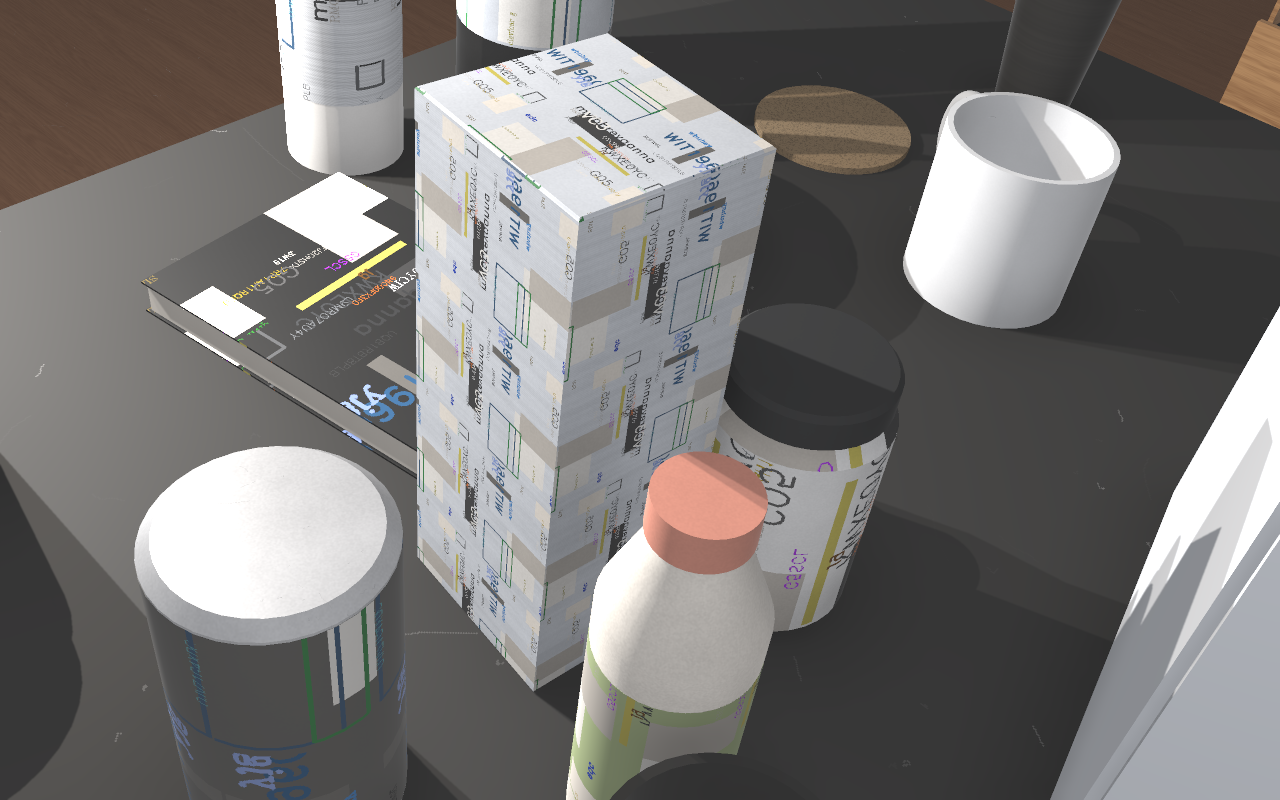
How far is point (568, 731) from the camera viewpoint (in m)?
0.431

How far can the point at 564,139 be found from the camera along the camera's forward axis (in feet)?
1.099

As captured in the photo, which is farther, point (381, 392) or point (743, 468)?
point (381, 392)

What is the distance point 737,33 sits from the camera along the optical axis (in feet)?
2.708

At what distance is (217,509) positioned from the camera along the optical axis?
327 millimetres

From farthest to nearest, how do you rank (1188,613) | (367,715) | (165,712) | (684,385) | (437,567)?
(437,567)
(165,712)
(684,385)
(367,715)
(1188,613)

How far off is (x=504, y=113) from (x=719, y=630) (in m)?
0.147

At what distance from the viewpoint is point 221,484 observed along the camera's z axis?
333 millimetres

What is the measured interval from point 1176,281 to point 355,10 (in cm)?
43.7

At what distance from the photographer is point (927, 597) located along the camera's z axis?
1.617 feet

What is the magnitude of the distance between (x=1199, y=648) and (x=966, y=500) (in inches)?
9.35

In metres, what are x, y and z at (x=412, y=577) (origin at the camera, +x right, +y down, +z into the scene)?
(-0.084, 0.065, 0.472)

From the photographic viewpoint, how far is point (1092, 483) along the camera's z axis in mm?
551

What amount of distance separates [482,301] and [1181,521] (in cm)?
26.3

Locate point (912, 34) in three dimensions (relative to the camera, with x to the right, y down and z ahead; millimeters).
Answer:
(181, -243, 853)

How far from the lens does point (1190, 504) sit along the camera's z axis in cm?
45.2

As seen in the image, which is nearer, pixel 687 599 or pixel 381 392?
pixel 687 599
